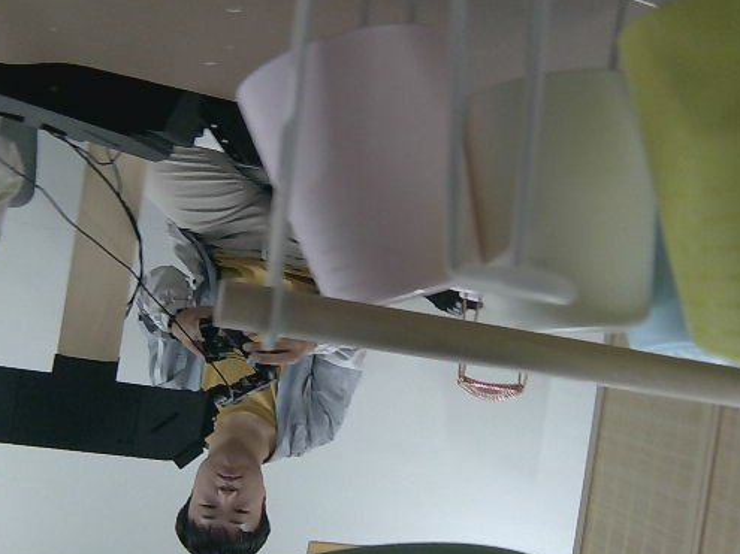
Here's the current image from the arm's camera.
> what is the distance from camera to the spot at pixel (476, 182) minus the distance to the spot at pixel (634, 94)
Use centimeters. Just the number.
3.9
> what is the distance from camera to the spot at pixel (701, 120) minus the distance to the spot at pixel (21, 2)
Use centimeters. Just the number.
-29.2
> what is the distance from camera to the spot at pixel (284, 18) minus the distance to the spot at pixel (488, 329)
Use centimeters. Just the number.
20.8
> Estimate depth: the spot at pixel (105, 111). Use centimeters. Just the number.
59.8
